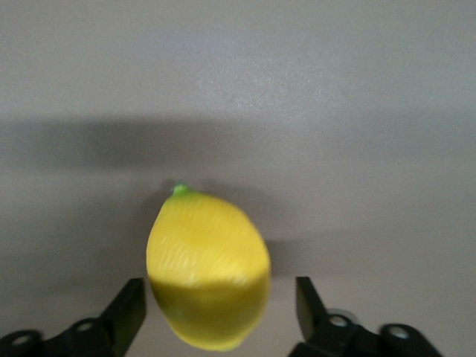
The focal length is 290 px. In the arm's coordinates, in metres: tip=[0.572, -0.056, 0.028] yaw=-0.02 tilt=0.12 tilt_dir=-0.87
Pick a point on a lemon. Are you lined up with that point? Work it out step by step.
Lemon: pixel (209, 267)
Where the gripper would land: (220, 284)
Gap right in the picture: about -0.005 m
Gap up in the picture: about 0.028 m
Picture right, in the arm's axes = (cos(yaw), sin(yaw)) = (cos(-0.02), sin(-0.02)) = (1.000, -0.020)
Picture up, in the arm's axes = (-sin(yaw), cos(yaw)) = (0.020, 1.000)
Move = gap right * picture right + gap up * picture up = -0.005 * (1.000, -0.020) + 0.028 * (0.020, 1.000) = (-0.004, 0.028) m
Target = tip + move = (0.572, -0.056) + (-0.004, 0.028) = (0.568, -0.028) m
Distance to move = sqrt((-0.004)^2 + 0.028^2) = 0.028 m
Lined up (within 0.02 m)? 0.028 >= 0.02, so no
